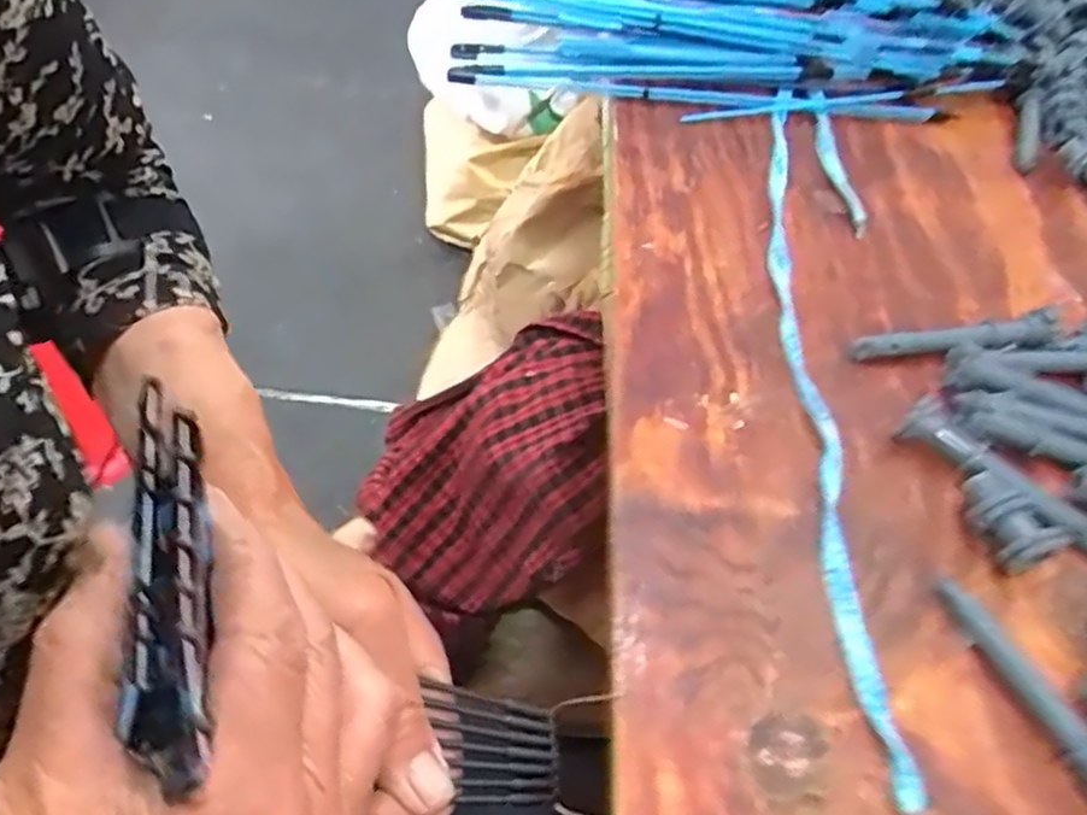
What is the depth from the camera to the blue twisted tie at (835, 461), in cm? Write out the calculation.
Edges: (771, 112), (920, 814)
True size across the view: about 32.3 cm
Size in pixels = sqrt((920 - 771)^2 + (814 - 112)^2) = 718 px
Focal length: about 820 px
Depth = focal length * true size / size in pixels = 820 * 32.3 / 718 = 36.9 cm
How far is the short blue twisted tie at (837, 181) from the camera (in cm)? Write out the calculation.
Edges: (815, 114), (860, 236)
True size across the view: about 7.2 cm
Size in pixels = sqrt((860 - 815)^2 + (236 - 114)^2) = 130 px
Depth = focal length * true size / size in pixels = 820 * 7.2 / 130 = 45.4 cm
